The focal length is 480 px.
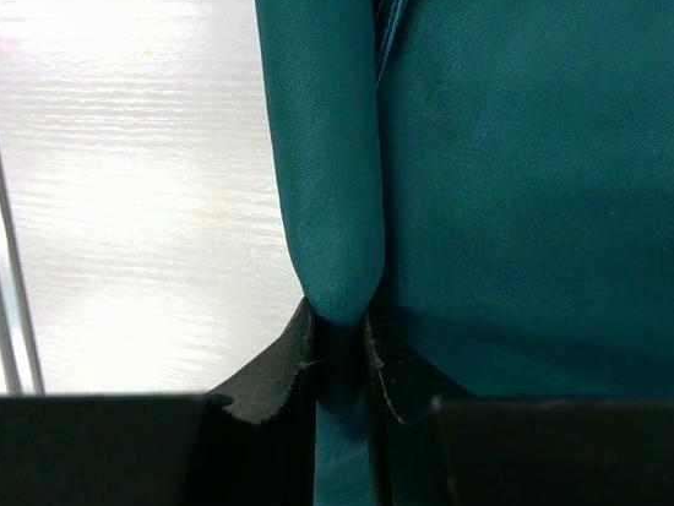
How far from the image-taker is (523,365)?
5.51 inches

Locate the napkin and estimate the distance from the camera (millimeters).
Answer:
(533,161), 124 millimeters

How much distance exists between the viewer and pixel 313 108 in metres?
0.118

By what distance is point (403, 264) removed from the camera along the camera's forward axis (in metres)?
0.143

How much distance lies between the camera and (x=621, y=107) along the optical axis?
0.114 m

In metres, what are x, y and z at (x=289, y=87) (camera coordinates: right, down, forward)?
(-0.012, -0.041, 0.118)

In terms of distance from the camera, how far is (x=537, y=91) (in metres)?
0.120

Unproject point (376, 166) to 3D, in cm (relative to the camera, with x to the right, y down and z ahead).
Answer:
(1.1, -2.3, 12.8)

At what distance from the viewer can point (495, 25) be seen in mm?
119

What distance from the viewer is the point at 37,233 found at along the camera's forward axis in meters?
0.202

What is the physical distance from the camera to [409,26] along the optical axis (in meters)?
0.125

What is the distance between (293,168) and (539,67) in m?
0.067

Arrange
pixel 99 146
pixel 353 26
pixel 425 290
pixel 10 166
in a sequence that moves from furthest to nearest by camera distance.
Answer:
1. pixel 10 166
2. pixel 99 146
3. pixel 425 290
4. pixel 353 26

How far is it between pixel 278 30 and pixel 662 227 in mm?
106

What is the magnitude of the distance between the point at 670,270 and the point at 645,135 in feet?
0.113

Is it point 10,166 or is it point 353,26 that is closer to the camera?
point 353,26

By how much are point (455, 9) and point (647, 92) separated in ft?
0.168

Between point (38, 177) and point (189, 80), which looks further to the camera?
point (38, 177)
